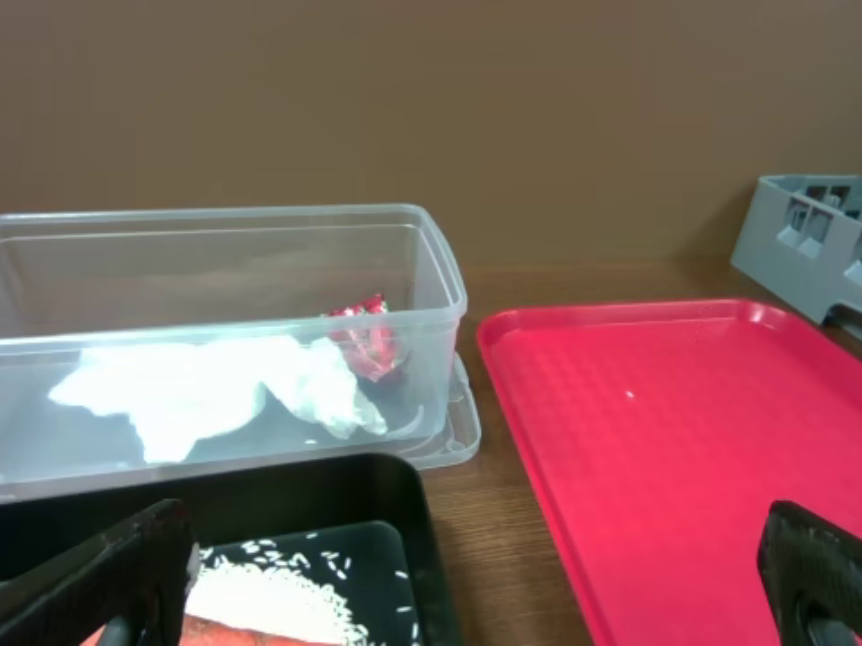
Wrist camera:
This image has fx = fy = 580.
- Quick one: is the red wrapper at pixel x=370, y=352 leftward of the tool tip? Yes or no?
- Yes.
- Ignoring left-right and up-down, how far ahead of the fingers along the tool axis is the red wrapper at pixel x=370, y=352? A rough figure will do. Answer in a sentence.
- To be level with the red wrapper at pixel x=370, y=352, the gripper must still advance 204 millimeters.
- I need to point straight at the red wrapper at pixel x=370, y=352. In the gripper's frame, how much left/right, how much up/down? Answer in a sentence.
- To line the gripper up with the red wrapper at pixel x=370, y=352 in its own frame, it should move 59 millimeters to the left and 79 millimeters down.
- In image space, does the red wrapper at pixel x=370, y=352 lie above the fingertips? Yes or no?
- Yes.
